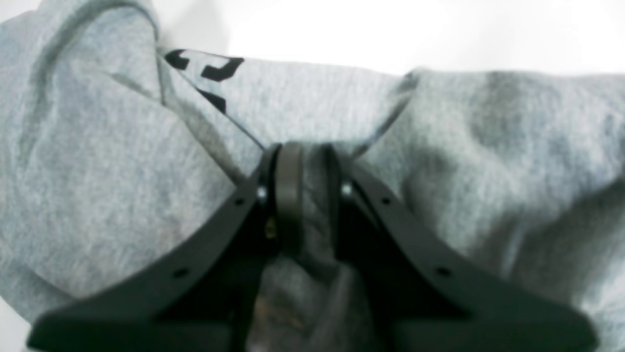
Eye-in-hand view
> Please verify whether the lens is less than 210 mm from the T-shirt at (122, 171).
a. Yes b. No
a.
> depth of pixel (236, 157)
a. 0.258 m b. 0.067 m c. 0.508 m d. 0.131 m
d.
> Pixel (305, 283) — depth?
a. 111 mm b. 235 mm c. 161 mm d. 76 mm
a.
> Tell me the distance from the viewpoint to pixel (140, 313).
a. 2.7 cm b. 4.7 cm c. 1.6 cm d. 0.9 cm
b.
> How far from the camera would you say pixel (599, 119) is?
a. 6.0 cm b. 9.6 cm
b.
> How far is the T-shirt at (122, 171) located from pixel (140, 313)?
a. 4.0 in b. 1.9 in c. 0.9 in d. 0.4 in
a.
